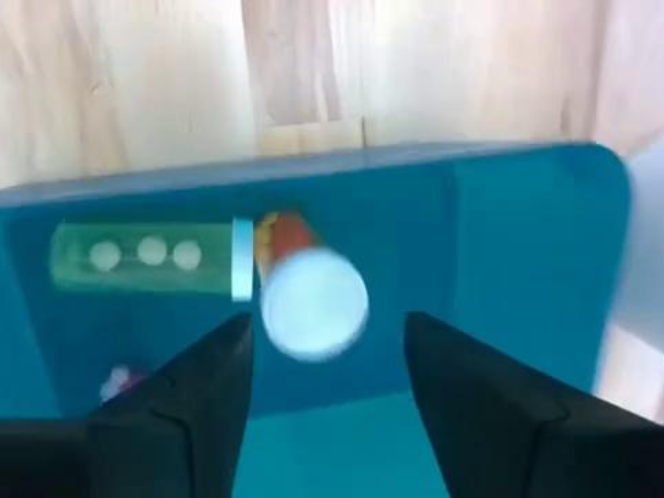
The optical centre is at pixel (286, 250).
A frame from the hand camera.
Hey, could you tell me where the green bottle sits relative to the gripper camera? Give me x, y, z in centimeters, with the axes defined as x forward, y right, z down.
14.9, -6.0, 0.2

